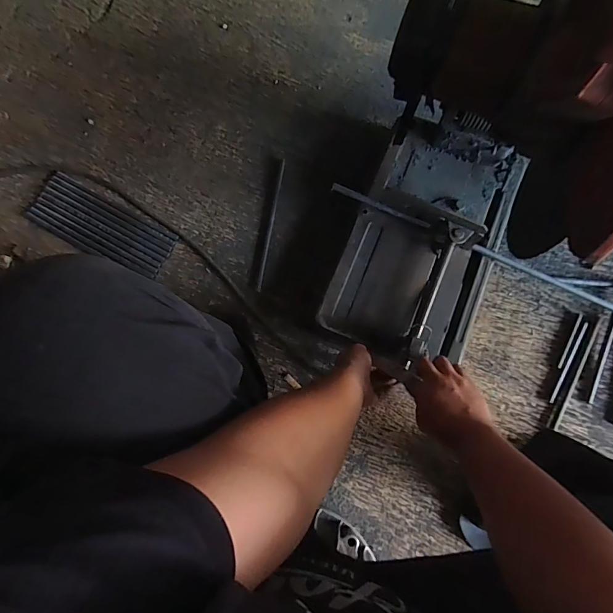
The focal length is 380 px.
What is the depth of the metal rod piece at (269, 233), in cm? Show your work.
Edges: (283, 158), (257, 291)
Actual span ≈ 26.1 cm
Span in pixels = √((283 - 257)² + (291 - 158)²) = 136 px
Distance from the camera = focal length × actual span / span in pixels = 380 × 26.1 / 136 = 72.9 cm
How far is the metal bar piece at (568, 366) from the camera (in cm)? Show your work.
Edges: (587, 321), (549, 403)
Actual span ≈ 16.2 cm
Span in pixels = √((587 - 549)² + (403 - 321)²) = 90 px
Distance from the camera = focal length × actual span / span in pixels = 380 × 16.2 / 90 = 68.4 cm
